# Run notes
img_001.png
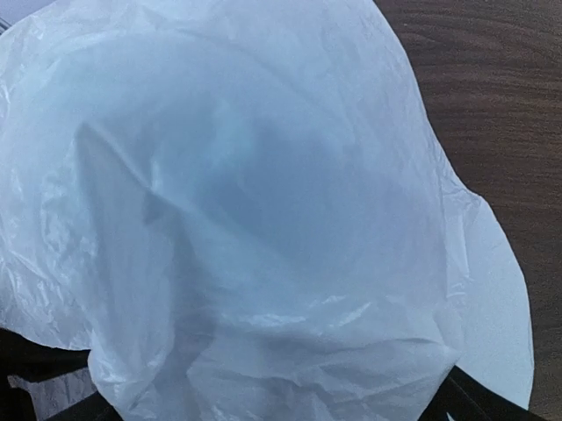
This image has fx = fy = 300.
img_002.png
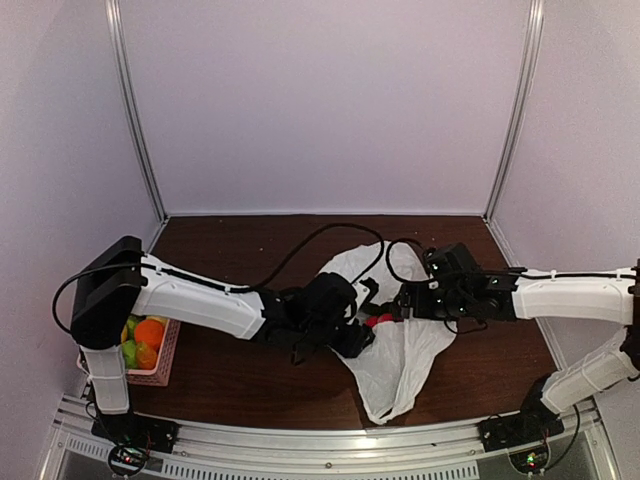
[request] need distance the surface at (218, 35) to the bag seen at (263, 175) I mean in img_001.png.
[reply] Around 120 mm.
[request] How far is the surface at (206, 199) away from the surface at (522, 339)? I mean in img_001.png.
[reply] Around 212 mm.
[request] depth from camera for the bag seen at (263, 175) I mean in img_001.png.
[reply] Around 167 mm.
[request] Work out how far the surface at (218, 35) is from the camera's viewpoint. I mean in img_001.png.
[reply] Around 193 mm.
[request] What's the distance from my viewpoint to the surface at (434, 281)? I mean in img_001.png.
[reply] Around 156 mm.
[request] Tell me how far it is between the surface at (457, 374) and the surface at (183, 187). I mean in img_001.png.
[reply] Around 164 mm.
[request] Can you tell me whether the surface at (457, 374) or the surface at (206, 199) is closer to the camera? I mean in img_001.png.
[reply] The surface at (457, 374).
